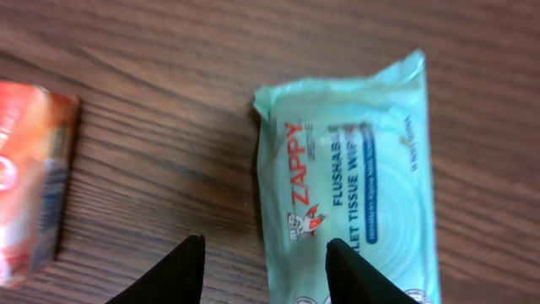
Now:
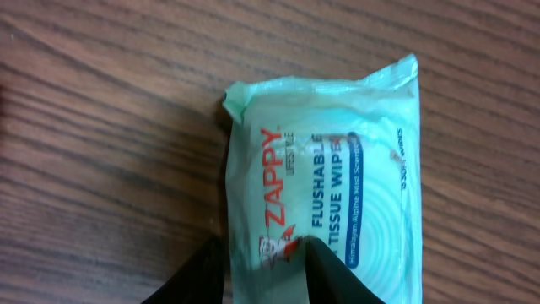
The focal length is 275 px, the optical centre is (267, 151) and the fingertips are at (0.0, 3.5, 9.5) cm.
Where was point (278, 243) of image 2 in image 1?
[303, 219]
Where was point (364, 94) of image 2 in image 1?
[375, 88]
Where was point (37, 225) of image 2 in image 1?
[110, 209]
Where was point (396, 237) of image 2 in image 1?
[411, 214]
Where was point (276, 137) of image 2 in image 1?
[298, 129]
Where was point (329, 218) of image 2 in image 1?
[348, 197]
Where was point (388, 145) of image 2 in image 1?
[397, 132]
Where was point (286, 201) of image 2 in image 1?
[309, 183]
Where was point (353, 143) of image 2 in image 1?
[365, 131]
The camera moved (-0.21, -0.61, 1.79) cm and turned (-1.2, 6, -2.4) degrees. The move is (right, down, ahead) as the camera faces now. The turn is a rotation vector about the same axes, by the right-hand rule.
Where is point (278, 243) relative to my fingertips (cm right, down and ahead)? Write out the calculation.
In image 1: (303, 219)
Lens distortion: small
Without the rotation = (303, 219) rotated by (1.2, -6, 2.4) degrees = (271, 213)
Parallax in y = 213 - 243 = -30 px
Pixels from centre = 213 - 151 = 62 px
Depth = (focal length · move down - pixels from centre · move ahead) / parallax = (275 · (-0.61) - 62 · 1.79) / (-30) = (-167.75 - 110.98) / (-30) = -278.73 / (-30) = 9.3 cm
Right of the camera = (x - centre x) · depth / focal length = (278 - 267) · 9.3 / 275 = 0.4 cm
Down from the camera = (y - centre y) · depth / focal length = (243 - 151) · 9.3 / 275 = 3.1 cm
From the fingertips = (right, down, depth) - fingertips = (0.4, 3.1, 9.3) - (0.0, 3.5, 9.5) = (0.4, -0.4, -0.2) cm
Between the fingers? yes
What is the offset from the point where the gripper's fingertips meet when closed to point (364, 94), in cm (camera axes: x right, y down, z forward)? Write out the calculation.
In image 1: (375, 88)
Lens distortion: small
Without the rotation = (375, 88) rotated by (1.2, -6, 2.4) degrees = (346, 88)
Parallax in x = 346 - 364 = -18 px
Pixels from centre = 346 - 267 = 79 px
Depth = (focal length · move right - pixels from centre · move ahead) / parallax = (275 · (-0.21) - 79 · 1.79) / (-18) = (-57.75 - 141.41) / (-18) = -199.16 / (-18) = 11.1 cm
Right of the camera = (x - centre x) · depth / focal length = (364 - 267) · 11.1 / 275 = 3.9 cm
Down from the camera = (y - centre y) · depth / focal length = (94 - 151) · 11.1 / 275 = -2.3 cm
From the fingertips = (right, down, depth) - fingertips = (3.9, -2.3, 11.1) - (0.0, 3.5, 9.5) = (3.9, -5.8, 1.6) cm
Between the fingers? no
